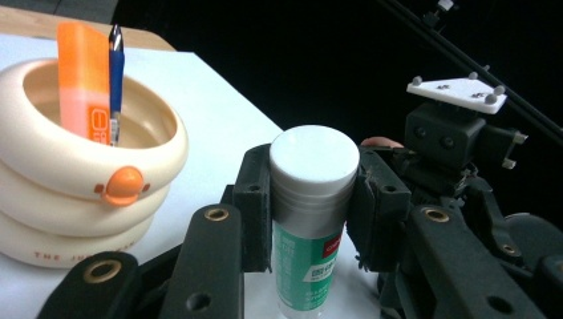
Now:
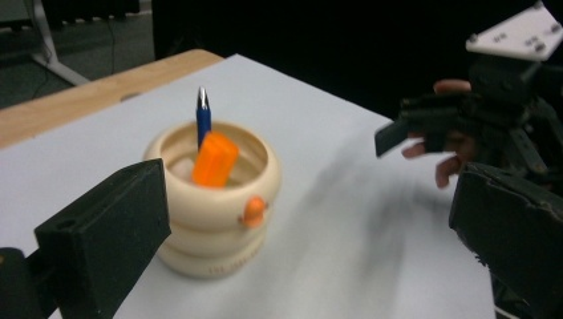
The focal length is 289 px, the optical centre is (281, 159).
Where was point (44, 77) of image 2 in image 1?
out of view
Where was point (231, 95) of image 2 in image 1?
[170, 84]
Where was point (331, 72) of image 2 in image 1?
[282, 113]
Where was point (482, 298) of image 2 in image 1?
out of view
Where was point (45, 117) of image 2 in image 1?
out of view
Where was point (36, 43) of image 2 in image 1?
out of view
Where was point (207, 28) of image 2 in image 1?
[177, 30]
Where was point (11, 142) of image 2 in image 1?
out of view
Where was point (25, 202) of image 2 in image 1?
out of view
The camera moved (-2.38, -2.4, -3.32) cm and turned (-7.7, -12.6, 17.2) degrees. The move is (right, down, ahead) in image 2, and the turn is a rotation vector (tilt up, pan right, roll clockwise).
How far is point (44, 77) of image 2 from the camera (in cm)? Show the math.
Same point in image 1: out of view, so can't triangulate
Estimated depth: about 142.4 cm
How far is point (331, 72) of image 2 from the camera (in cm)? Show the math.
Same point in image 1: (282, 113)
Lens distortion: small
With the camera's turn undone = (282, 113) rotated by (7.7, 12.6, -17.2) degrees = (326, 63)
Parallax in y = 63 - 72 = -9 px, too small to triangulate
Estimated depth: about 112.7 cm
